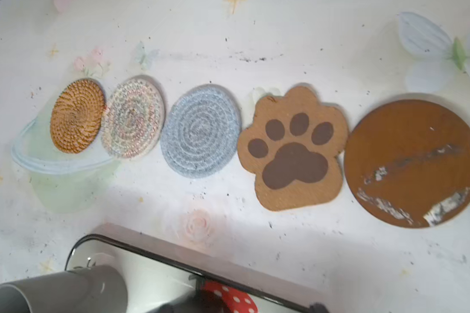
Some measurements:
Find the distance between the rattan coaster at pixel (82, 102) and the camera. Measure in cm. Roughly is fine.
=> About 43 cm from the camera.
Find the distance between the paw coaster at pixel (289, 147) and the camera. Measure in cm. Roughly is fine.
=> About 30 cm from the camera.
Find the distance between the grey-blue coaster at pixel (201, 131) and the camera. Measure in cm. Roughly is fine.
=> About 35 cm from the camera.
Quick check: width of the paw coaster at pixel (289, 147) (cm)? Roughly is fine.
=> The paw coaster at pixel (289, 147): about 12 cm.
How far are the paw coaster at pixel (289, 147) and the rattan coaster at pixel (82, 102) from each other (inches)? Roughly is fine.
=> Approximately 13 in.
